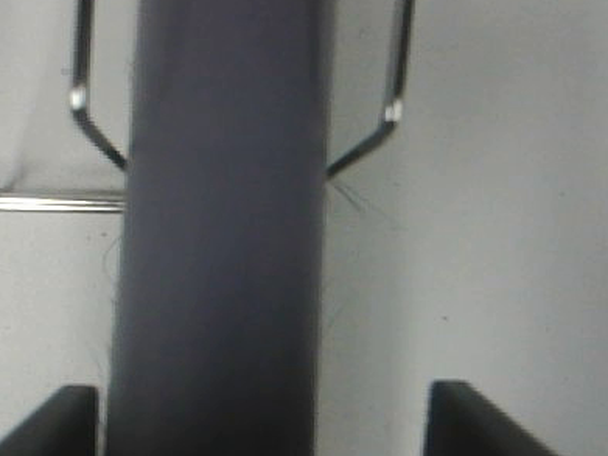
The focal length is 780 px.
**Question:** Which one is less deep in the scene, point x=162, y=343 or point x=596, y=405?
**Answer:** Looks like point x=162, y=343.

**Question:** Which one is less deep in the scene, point x=84, y=193 or point x=185, y=375?
**Answer:** Looks like point x=185, y=375.

**Question:** Which one is less deep in the scene, point x=495, y=187 or point x=230, y=424?
**Answer:** Looks like point x=230, y=424.

**Question:** Distance between point x=185, y=375 and point x=230, y=424 please
**Answer:** About 0.9 cm.

